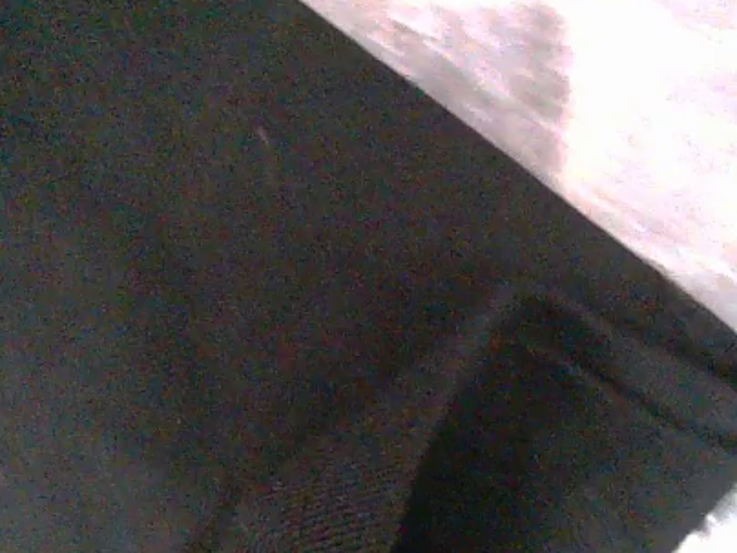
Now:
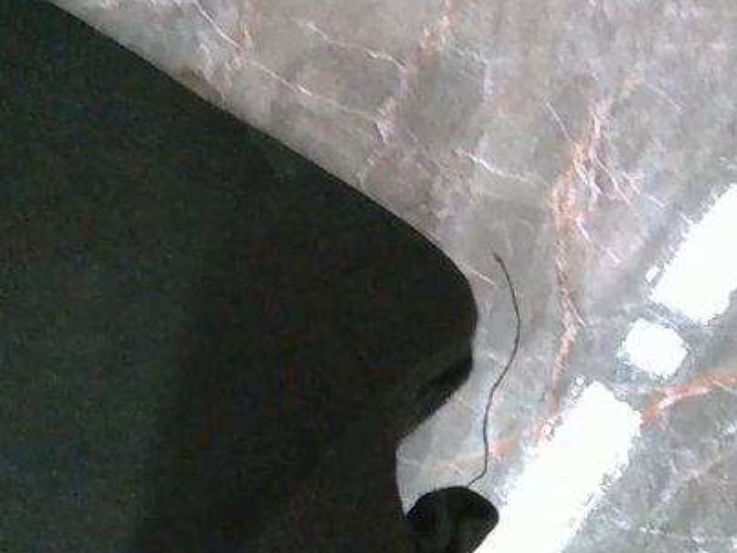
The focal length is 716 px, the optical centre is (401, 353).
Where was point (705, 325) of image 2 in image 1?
out of view
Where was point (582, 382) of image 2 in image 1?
out of view
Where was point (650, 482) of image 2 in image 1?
out of view
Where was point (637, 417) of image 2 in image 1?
out of view
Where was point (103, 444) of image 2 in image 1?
out of view
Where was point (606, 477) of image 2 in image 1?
out of view
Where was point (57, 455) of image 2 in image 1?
out of view
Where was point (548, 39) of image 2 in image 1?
out of view
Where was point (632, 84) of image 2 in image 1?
out of view
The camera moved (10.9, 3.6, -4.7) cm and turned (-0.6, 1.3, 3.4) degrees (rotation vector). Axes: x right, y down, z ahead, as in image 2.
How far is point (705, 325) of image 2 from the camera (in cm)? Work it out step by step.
Same point in image 1: out of view, so can't triangulate
Estimated depth ≈ 15.5 cm
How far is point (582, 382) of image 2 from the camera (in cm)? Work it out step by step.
Same point in image 1: out of view, so can't triangulate
Estimated depth ≈ 16.0 cm
